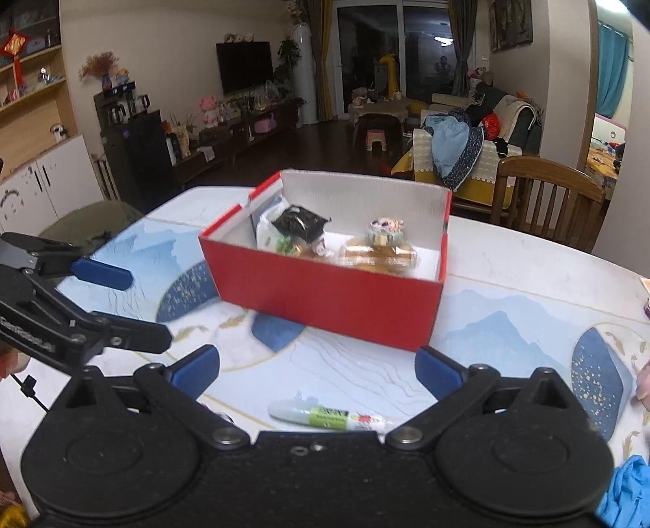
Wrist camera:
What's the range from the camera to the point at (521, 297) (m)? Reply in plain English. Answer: 0.36 m.
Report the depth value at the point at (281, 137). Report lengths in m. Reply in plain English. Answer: About 3.86 m from the camera.
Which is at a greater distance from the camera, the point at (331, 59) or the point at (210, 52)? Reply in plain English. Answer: The point at (331, 59) is further.
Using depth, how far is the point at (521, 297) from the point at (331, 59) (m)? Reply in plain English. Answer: Best guess: 4.94 m.
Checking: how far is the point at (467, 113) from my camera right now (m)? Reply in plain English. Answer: 1.71 m, roughly.
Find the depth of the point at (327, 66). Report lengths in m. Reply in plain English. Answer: 3.91 m, roughly.
